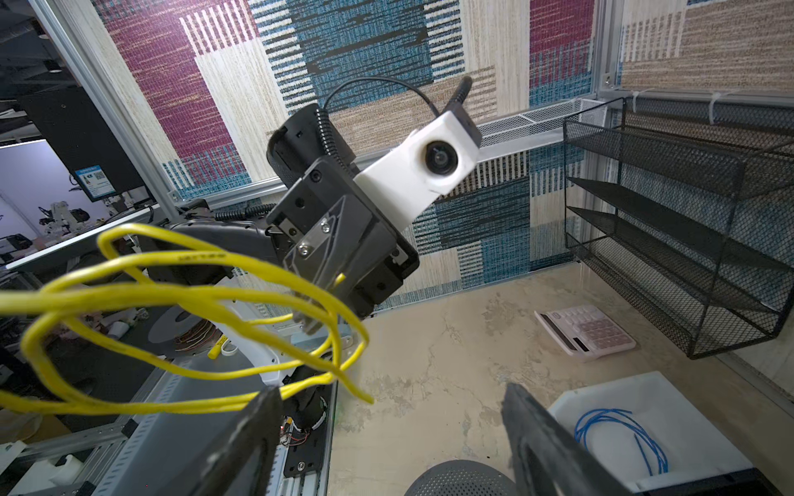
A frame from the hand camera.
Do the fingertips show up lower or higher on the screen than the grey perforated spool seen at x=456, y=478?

higher

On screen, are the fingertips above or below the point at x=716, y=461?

above

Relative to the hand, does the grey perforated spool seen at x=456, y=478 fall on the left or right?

right

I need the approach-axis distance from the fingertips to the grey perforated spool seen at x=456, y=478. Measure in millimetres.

around 144 millimetres

